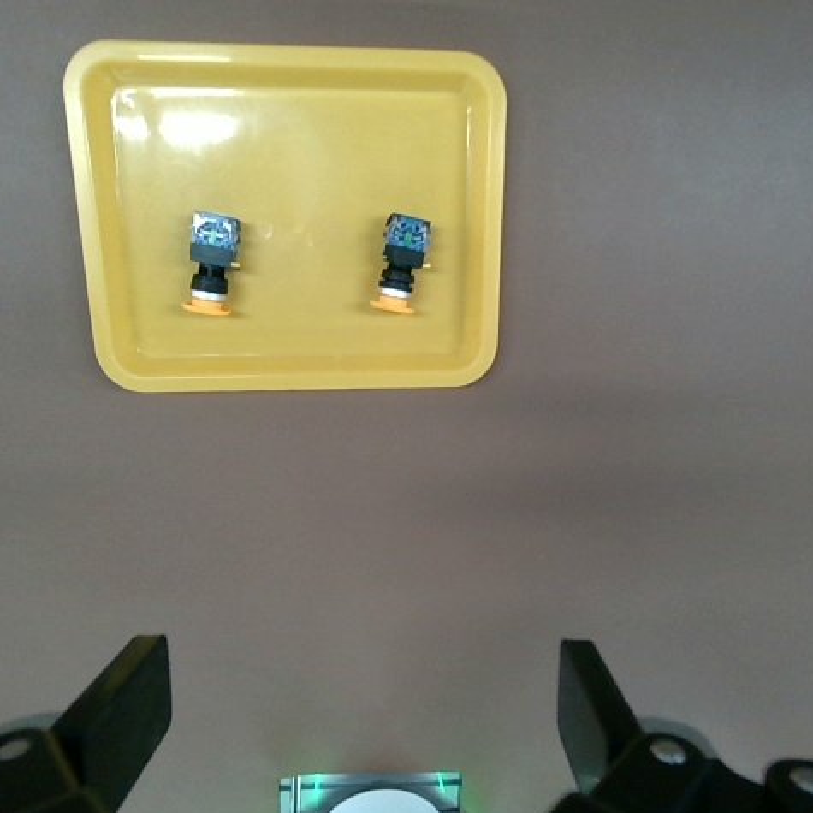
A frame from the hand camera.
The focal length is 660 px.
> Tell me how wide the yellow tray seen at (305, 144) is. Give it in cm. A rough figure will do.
about 33 centimetres
